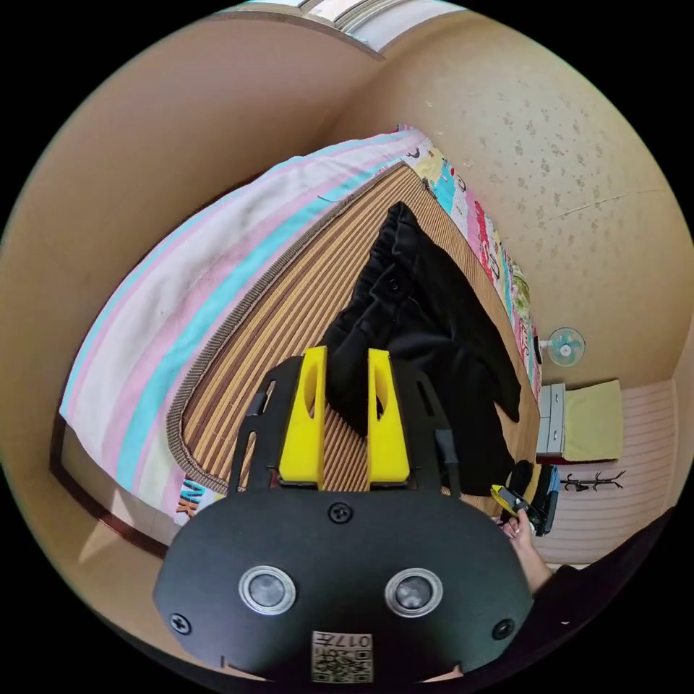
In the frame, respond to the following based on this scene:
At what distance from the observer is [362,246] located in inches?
11.73

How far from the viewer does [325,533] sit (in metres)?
0.041

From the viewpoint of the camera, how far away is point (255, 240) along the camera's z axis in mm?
196

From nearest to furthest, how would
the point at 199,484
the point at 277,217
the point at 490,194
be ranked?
the point at 199,484, the point at 277,217, the point at 490,194

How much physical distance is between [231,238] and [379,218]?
27.8 centimetres

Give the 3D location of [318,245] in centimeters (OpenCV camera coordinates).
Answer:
(-4.2, -14.6, 24.9)

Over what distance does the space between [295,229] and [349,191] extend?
159 millimetres

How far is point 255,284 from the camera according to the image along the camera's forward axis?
0.191 m

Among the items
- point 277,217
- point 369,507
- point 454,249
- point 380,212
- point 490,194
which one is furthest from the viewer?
point 490,194

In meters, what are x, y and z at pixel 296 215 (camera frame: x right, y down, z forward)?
(-0.071, -0.183, 0.229)

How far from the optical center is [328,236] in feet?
0.853

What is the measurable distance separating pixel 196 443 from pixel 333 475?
0.521 ft

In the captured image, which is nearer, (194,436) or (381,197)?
(194,436)

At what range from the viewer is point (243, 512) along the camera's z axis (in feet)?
0.142

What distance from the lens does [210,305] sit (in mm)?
167

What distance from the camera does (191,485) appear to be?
132mm

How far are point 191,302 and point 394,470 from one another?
0.689ft

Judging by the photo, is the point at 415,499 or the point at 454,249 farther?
the point at 454,249

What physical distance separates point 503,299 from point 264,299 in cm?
105.2

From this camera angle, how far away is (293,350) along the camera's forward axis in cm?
21.5

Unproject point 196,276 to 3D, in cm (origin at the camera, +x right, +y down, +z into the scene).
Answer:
(-15.1, -7.7, 15.8)

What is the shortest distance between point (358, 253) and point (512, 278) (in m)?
1.438

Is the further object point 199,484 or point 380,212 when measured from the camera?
point 380,212
